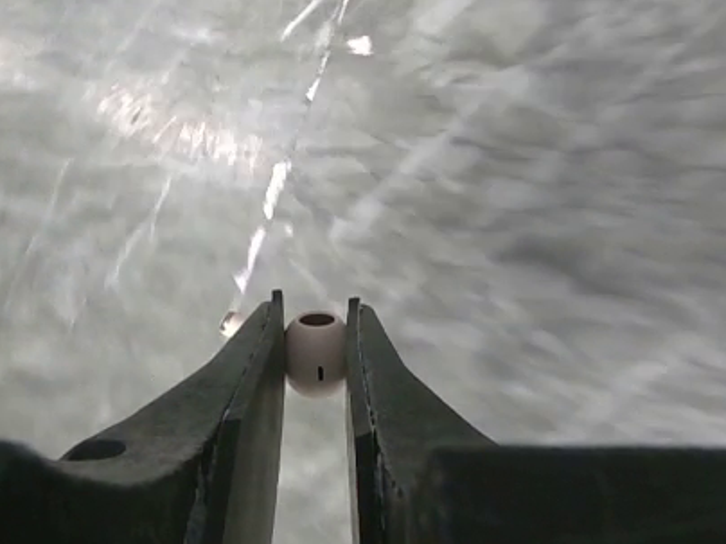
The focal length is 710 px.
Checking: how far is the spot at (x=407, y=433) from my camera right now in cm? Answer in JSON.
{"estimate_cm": 8.3}

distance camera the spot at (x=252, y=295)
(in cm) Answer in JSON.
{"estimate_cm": 23.5}

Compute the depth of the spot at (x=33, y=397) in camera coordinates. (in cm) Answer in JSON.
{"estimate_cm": 25.7}

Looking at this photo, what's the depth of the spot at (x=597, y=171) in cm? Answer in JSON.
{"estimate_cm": 21.2}

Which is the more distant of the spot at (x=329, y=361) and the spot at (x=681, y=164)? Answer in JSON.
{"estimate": "spot at (x=681, y=164)"}

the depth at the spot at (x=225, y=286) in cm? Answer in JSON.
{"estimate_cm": 23.5}

